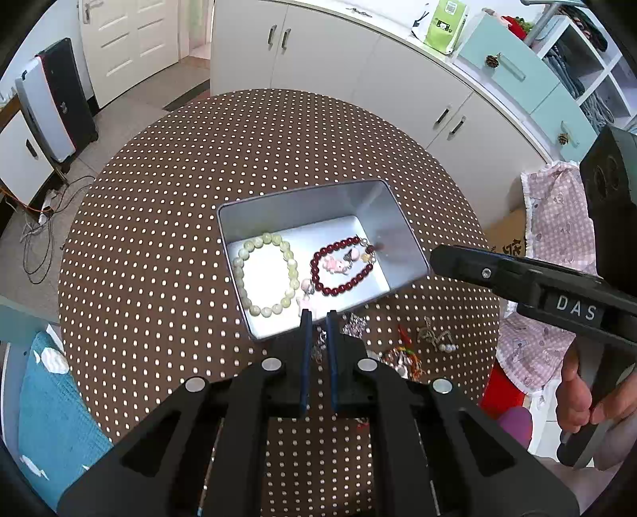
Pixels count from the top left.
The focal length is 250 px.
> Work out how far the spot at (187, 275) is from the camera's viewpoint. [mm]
Estimated at 175 mm.
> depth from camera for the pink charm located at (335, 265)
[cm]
About 20.8 cm.
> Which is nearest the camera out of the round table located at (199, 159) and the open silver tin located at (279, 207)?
The open silver tin, it seems.
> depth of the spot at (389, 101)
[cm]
Its depth is about 74.1 cm.
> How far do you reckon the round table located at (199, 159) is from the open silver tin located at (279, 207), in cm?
Around 11.9 cm.
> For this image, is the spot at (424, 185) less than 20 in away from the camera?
yep
